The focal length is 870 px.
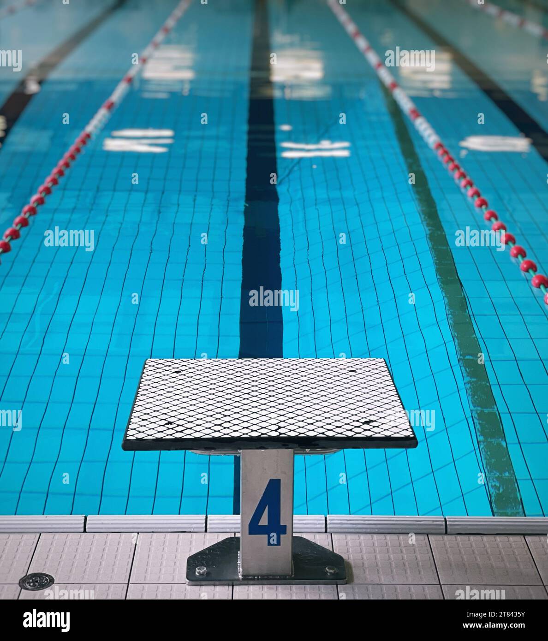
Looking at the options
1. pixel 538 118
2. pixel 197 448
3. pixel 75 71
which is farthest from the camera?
pixel 75 71

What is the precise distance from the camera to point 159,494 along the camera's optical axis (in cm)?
310

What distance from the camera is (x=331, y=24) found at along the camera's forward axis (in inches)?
444

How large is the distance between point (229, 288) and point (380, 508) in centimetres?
169

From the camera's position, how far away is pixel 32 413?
11.3 feet

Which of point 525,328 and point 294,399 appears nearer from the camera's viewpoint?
point 294,399

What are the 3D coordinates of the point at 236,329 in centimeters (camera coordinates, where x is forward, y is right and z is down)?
(406, -17, 4)

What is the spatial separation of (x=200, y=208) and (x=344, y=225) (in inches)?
34.9

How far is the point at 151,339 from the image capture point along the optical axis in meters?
3.97

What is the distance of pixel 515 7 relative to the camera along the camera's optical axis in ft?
43.4

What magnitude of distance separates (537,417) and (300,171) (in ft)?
9.53

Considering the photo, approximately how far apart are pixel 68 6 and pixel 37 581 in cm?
1198

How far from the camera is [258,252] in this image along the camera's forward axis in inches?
186

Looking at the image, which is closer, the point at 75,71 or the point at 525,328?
the point at 525,328

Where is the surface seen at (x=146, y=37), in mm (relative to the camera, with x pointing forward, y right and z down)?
(10273, -1502, -3332)

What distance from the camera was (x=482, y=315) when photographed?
4059 mm

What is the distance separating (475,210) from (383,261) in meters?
0.92

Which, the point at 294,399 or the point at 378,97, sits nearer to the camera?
the point at 294,399

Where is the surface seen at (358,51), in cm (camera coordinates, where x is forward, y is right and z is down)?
(948, 92, -292)

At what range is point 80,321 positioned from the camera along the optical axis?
13.4 ft

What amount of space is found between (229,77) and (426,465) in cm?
581

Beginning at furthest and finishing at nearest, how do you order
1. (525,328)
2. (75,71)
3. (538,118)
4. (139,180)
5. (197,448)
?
(75,71) → (538,118) → (139,180) → (525,328) → (197,448)

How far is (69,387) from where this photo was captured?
3.60 m
